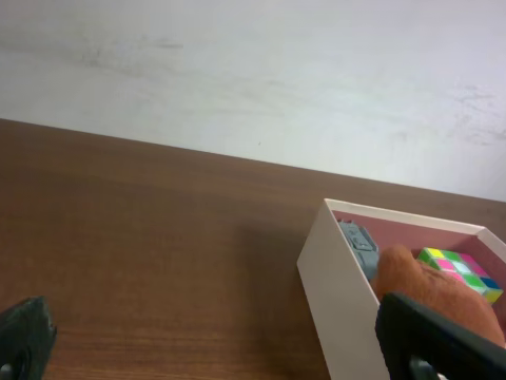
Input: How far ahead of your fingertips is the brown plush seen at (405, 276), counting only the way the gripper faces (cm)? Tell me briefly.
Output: Looks like 12.7 centimetres.
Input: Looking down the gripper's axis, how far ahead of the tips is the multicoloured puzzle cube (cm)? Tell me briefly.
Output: 22.2 centimetres.
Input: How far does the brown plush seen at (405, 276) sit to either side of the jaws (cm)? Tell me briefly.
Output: For the brown plush seen at (405, 276): 13.8 centimetres right.
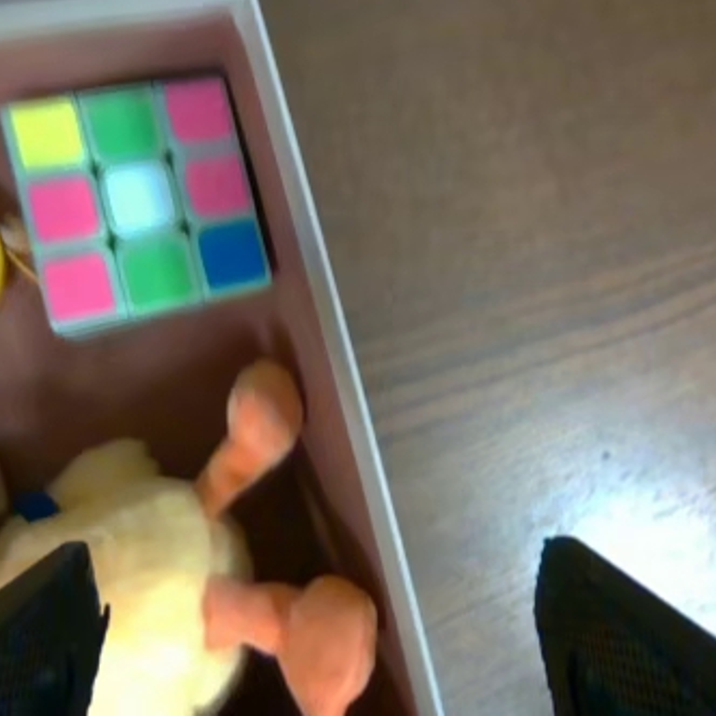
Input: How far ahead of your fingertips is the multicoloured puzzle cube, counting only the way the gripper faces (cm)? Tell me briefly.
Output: Looks like 10.4 centimetres.
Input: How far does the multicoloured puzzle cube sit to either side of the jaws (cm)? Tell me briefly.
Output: For the multicoloured puzzle cube: 4.8 centimetres left.
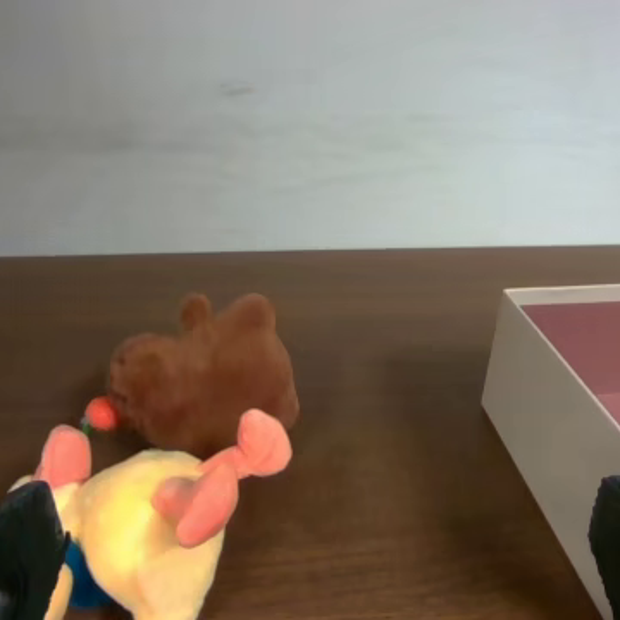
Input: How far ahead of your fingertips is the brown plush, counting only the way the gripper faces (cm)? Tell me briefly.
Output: Looks like 20.3 centimetres.
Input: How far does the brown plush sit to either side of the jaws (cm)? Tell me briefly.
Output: For the brown plush: 7.7 centimetres left.
